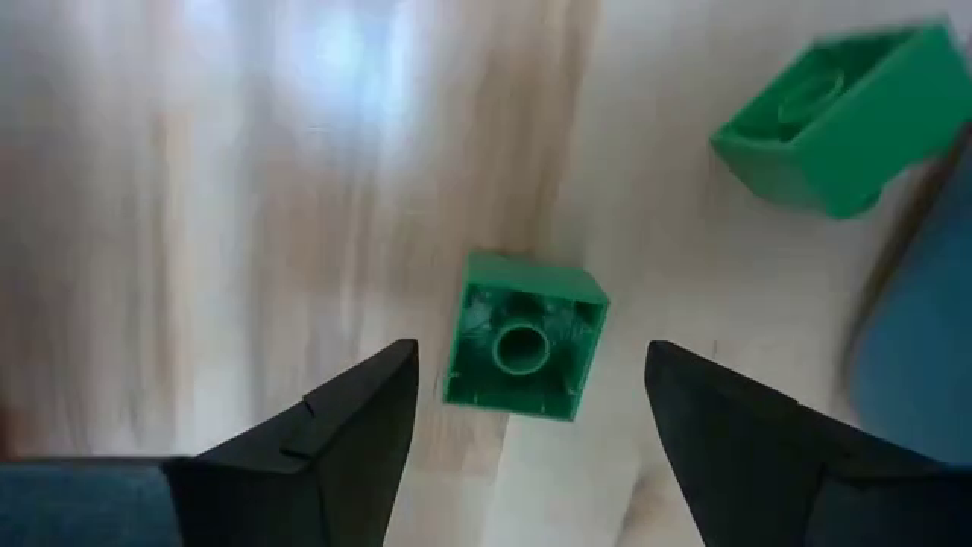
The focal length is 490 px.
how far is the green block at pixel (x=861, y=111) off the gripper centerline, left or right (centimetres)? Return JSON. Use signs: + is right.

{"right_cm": 5.5}

